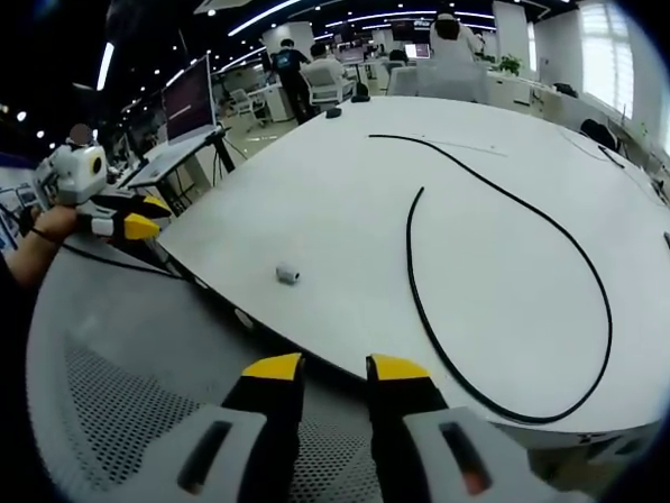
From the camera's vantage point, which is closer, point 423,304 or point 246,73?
point 423,304

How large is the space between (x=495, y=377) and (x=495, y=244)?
0.626 ft

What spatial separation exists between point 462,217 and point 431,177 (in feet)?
0.416

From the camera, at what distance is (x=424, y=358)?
21.2 centimetres

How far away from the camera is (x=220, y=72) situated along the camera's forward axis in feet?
13.236

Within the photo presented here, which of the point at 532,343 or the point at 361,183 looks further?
the point at 361,183

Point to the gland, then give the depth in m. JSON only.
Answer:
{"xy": [288, 275], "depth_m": 0.317}

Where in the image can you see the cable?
(409, 252)

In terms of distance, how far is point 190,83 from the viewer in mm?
505

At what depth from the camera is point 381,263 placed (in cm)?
30.9

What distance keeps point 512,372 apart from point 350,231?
29.5cm

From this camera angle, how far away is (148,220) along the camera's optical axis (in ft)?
0.730

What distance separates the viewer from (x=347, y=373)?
225 mm

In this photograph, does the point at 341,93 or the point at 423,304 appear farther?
the point at 341,93

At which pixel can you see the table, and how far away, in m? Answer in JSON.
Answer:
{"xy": [350, 206], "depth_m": 0.409}

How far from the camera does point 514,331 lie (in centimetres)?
19.9

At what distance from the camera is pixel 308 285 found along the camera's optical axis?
1.017 ft

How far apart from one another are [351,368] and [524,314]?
21.3 centimetres

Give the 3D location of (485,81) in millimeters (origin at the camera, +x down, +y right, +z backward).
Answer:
(-983, 857, -888)

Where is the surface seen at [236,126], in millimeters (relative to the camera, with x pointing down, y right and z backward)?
(-2734, -2167, -4344)
